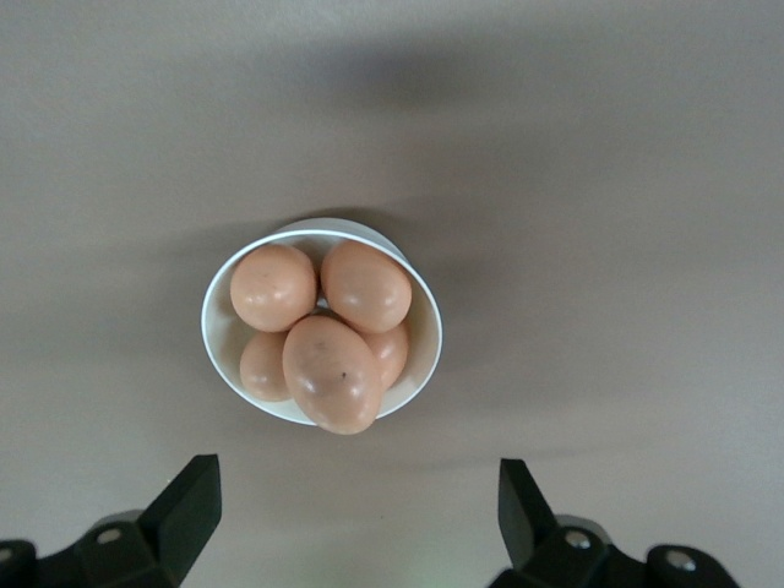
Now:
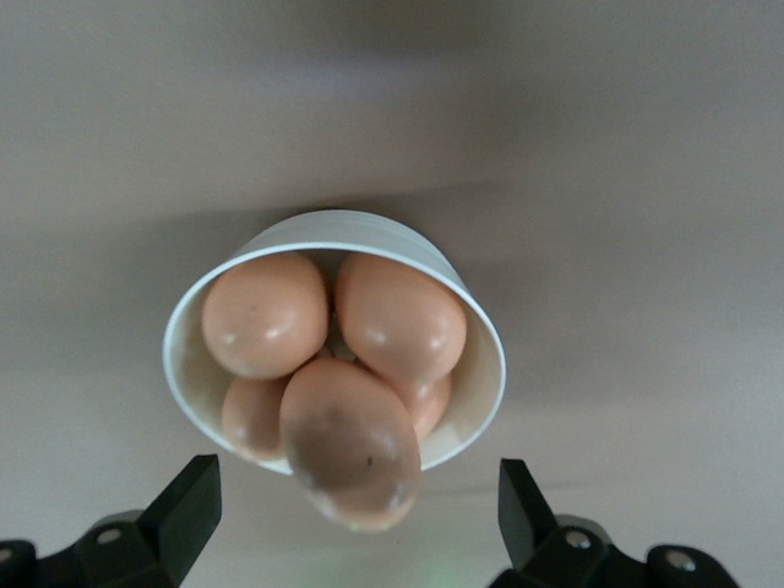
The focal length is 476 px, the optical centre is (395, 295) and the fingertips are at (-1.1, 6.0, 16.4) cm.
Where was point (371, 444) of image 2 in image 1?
[344, 365]
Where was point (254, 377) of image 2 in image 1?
[265, 329]
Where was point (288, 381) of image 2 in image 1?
[288, 333]
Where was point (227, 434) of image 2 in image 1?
[244, 382]
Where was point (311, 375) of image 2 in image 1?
[304, 325]
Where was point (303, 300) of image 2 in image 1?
[299, 274]
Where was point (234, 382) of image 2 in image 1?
[249, 343]
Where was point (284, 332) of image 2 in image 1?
[287, 294]
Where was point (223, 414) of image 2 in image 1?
[241, 369]
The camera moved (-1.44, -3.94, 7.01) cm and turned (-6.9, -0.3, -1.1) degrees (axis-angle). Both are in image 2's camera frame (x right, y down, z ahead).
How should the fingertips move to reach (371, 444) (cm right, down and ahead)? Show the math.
Same point in image 1: (344, 365)
Lens distortion: small
With the camera's turn undone = (344, 365) rotated by (6.9, 0.3, 1.1) degrees = (346, 306)
Shift in y = 306 - 444 = -138 px
Pixels from centre = 306 - 295 = 11 px
Depth = (focal length * move down - pixels from centre * move ahead) / shift = (476 * (-3.94) - 11 * 7.01) / (-138) = (-1875.44 - 77.11) / (-138) = -1952.55 / (-138) = 14.1 cm
Right of the camera = (x - centre x) * depth / focal length = (371 - 395) * 14.1 / 476 = -0.7 cm
Down from the camera = (y - centre y) * depth / focal length = (444 - 295) * 14.1 / 476 = 4.4 cm
From the fingertips = (right, down, depth) - fingertips = (-0.7, 4.4, 14.1) - (-1.1, 6.0, 16.4) = (0.4, -1.6, -2.3) cm
Between the fingers? maybe
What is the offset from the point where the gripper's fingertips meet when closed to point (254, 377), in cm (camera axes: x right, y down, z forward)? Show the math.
Same point in image 1: (265, 329)
Lens distortion: small
With the camera's turn undone = (265, 329) rotated by (6.9, 0.3, 1.1) degrees = (268, 269)
Shift in y = 269 - 377 = -108 px
Pixels from centre = 269 - 295 = -26 px
Depth = (focal length * move down - pixels from centre * move ahead) / shift = (476 * (-3.94) - (-26) * 7.01) / (-108) = (-1875.44 - (-182.26)) / (-108) = -1693.18 / (-108) = 15.7 cm
Right of the camera = (x - centre x) * depth / focal length = (254 - 395) * 15.7 / 476 = -4.7 cm
Down from the camera = (y - centre y) * depth / focal length = (377 - 295) * 15.7 / 476 = 2.7 cm
From the fingertips = (right, down, depth) - fingertips = (-4.7, 2.7, 15.7) - (-1.1, 6.0, 16.4) = (-3.6, -3.3, -0.7) cm
Between the fingers? no
